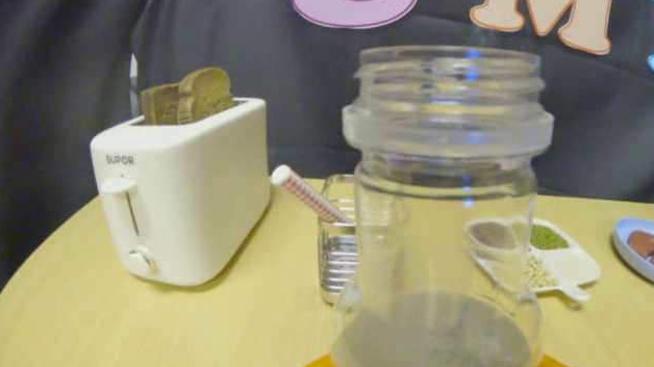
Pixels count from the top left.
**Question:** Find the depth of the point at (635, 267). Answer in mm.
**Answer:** 296 millimetres

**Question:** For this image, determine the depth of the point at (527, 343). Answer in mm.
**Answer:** 70 millimetres

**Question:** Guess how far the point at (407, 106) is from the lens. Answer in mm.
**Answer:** 62 millimetres

